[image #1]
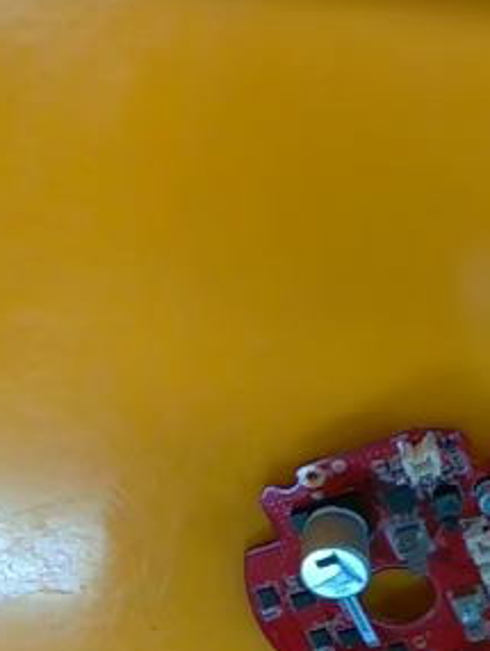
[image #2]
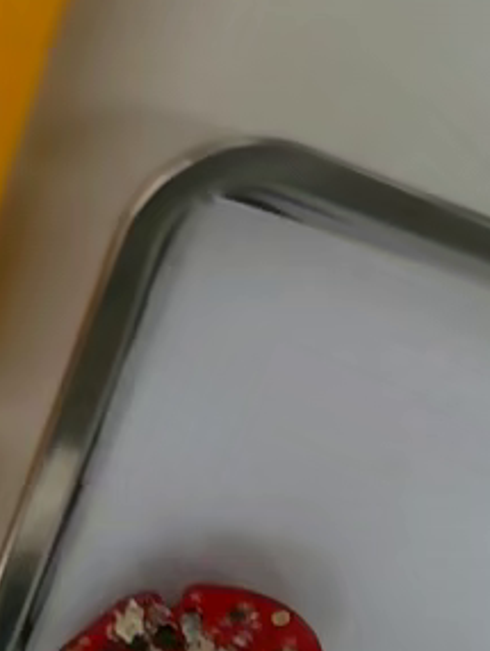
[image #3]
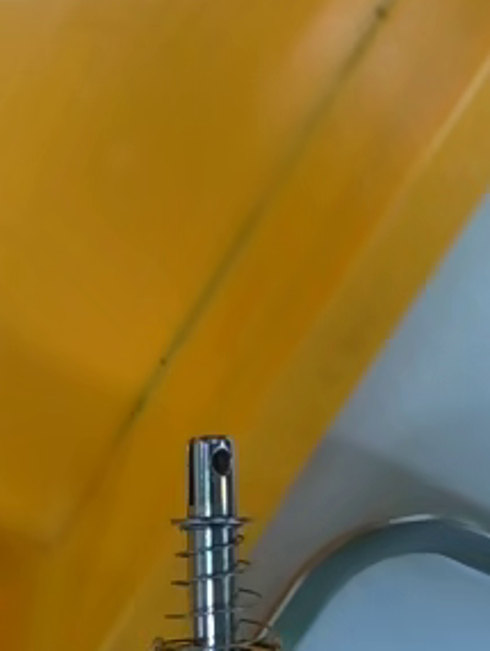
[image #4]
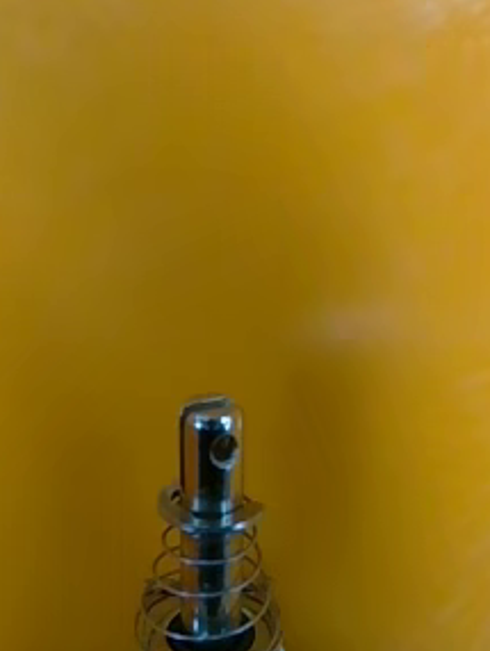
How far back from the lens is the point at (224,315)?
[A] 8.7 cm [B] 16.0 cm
A
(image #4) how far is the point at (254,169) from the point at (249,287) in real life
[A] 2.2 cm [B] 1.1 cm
B
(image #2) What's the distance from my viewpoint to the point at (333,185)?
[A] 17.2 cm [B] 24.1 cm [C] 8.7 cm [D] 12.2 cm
B
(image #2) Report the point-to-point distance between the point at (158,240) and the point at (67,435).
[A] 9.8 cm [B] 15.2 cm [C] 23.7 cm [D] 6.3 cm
D
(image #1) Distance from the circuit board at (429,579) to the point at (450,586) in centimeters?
0.5 cm
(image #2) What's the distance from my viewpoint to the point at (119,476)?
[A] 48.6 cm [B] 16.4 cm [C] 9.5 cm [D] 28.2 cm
D
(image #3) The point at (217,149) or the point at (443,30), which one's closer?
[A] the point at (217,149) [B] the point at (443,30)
B
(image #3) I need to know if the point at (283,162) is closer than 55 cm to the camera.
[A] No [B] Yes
B
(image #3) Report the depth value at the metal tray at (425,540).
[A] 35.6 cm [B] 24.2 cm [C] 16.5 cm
B
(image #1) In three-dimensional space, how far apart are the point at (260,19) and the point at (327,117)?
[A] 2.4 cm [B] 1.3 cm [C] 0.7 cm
A
